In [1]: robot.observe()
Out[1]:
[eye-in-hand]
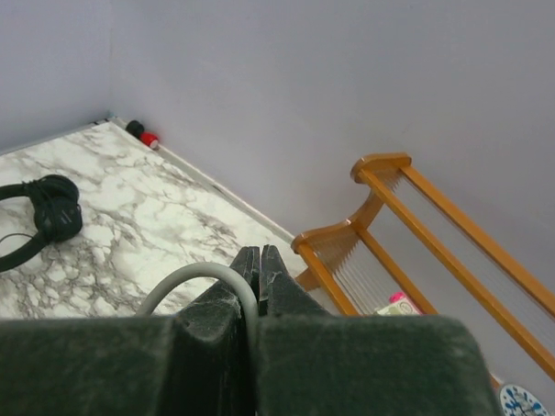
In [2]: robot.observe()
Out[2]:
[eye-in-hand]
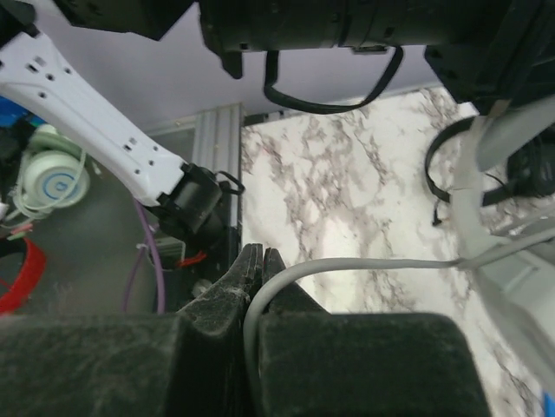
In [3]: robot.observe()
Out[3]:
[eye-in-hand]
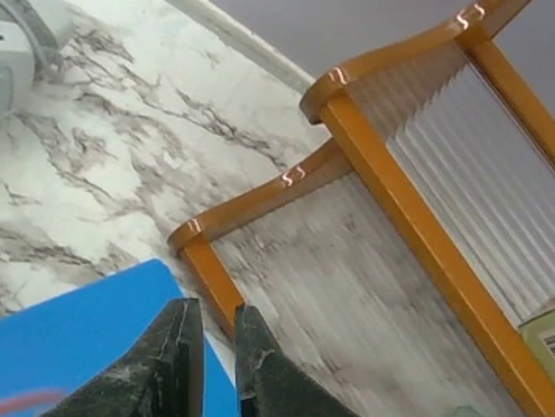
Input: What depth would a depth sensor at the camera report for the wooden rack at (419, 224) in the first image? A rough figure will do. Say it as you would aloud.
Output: Forty-two centimetres.
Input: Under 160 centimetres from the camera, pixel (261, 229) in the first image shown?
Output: Yes.
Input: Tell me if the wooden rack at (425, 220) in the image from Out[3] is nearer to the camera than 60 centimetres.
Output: Yes.
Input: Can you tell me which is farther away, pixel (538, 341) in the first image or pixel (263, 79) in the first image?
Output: Pixel (263, 79) in the first image.
